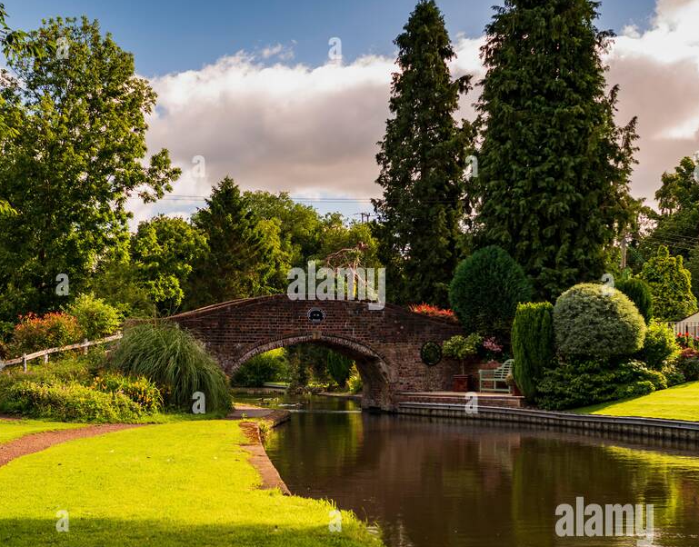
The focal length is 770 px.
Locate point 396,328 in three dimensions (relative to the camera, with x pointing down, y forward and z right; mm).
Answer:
(2498, 34733, 2130)

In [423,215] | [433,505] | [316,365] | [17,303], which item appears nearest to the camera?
[433,505]

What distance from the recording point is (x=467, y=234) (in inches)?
1549

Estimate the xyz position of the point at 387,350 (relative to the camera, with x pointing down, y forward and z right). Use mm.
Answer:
(3485, 34718, 1724)

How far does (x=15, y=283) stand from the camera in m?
33.6

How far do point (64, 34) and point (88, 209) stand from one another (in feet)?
25.3

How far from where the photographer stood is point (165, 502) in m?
9.00

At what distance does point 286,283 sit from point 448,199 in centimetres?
2130

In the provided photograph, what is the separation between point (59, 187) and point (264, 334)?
35.0ft

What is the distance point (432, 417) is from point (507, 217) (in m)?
11.0

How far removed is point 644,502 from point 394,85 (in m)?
36.9

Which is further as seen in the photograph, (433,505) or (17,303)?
(17,303)

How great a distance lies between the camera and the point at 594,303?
2809 cm

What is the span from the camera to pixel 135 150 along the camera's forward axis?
34.0 metres

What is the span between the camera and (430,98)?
44682mm

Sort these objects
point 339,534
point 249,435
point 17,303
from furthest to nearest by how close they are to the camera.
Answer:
point 17,303 > point 249,435 > point 339,534

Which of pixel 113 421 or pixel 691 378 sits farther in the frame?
pixel 691 378

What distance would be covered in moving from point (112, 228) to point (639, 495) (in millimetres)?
26820

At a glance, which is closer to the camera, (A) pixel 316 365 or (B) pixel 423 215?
(B) pixel 423 215

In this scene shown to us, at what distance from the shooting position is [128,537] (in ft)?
23.7

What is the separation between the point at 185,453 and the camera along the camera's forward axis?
1345cm

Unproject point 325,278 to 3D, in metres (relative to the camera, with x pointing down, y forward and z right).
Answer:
(0.27, 37.19, -1.14)

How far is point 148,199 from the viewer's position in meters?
34.6
